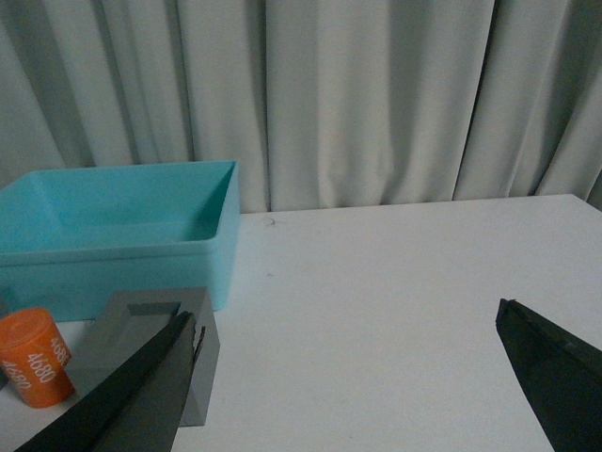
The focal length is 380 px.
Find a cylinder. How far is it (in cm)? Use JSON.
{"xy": [37, 356], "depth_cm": 30.8}
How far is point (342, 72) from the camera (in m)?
0.538
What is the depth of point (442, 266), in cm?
50.0
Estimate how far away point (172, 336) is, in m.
0.086
